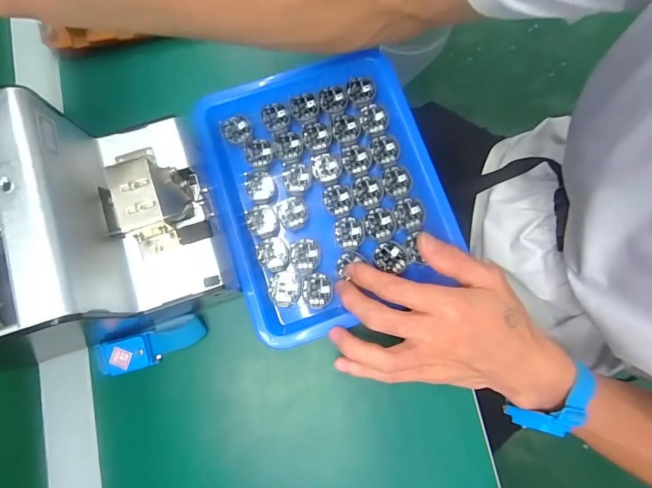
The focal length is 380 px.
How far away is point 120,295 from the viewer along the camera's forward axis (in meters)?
0.231

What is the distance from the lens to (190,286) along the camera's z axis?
9.38 inches

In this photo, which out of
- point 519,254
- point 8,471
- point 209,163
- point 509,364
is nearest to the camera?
point 509,364

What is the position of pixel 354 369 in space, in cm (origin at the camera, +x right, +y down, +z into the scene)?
(2.0, 9.0, 27.7)

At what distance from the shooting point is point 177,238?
0.243m

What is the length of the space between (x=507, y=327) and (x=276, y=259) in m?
0.177

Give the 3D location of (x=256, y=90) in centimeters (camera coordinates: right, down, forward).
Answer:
(-5.9, -13.0, 32.3)

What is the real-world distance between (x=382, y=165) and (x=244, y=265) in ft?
0.461

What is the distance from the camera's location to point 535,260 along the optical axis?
1.499 feet

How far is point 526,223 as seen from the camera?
1.547 feet

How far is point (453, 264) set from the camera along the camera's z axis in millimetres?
271

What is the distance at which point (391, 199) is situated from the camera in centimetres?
31.8

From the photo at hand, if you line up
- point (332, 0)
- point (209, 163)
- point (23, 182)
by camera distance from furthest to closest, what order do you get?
1. point (209, 163)
2. point (332, 0)
3. point (23, 182)

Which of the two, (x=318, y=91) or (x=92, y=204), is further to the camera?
(x=318, y=91)

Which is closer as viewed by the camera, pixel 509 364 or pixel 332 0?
pixel 332 0

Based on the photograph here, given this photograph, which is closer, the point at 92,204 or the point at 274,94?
the point at 92,204

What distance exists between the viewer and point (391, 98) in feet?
1.059

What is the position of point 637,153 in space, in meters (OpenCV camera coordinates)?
(0.210, -0.061, 0.260)

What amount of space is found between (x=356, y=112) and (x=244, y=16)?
0.131 metres

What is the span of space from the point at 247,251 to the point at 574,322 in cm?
40.1

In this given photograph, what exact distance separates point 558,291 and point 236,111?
1.353 feet

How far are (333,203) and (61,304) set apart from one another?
201mm

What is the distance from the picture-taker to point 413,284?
0.883ft
